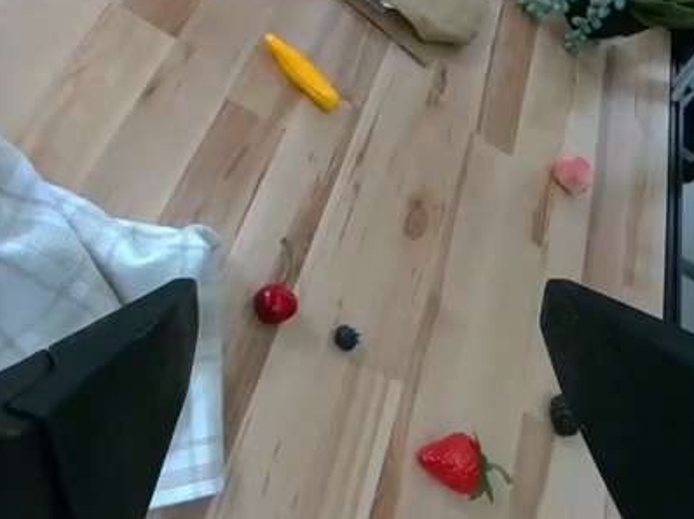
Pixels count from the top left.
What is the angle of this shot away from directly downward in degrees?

31

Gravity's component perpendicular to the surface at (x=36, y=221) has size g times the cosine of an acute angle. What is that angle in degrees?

28

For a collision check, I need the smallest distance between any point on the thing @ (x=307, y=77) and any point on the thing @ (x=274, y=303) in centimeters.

13.3

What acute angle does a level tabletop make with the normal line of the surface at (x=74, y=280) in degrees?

58

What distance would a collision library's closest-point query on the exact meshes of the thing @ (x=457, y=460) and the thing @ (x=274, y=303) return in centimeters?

11.5

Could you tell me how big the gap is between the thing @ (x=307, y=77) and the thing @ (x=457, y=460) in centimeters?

22.0

